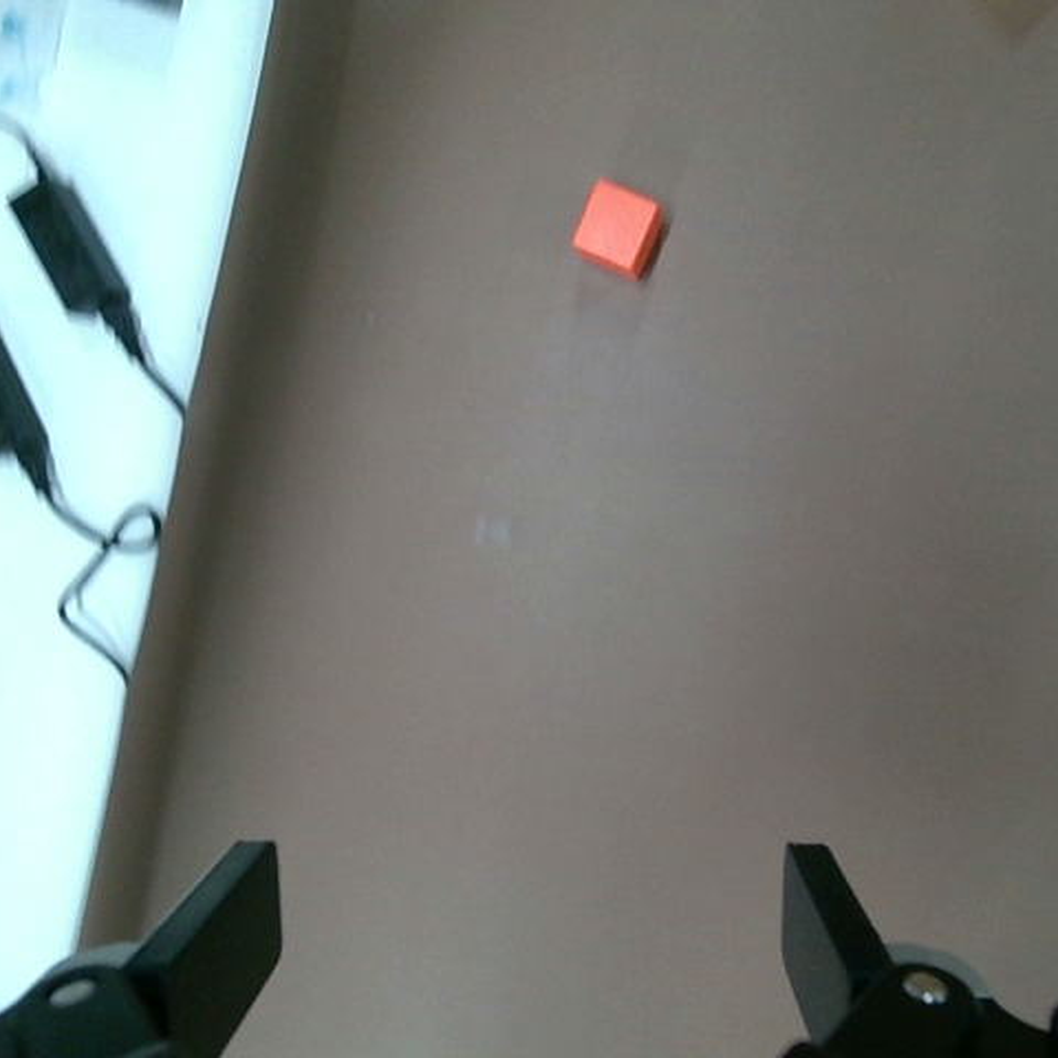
Prompt: The red block — how wide is it in reality? (in cm) Number only.
Response: 5.7

Prompt: What's the range from the camera to the red block? (in cm) Number only.
Response: 59.8

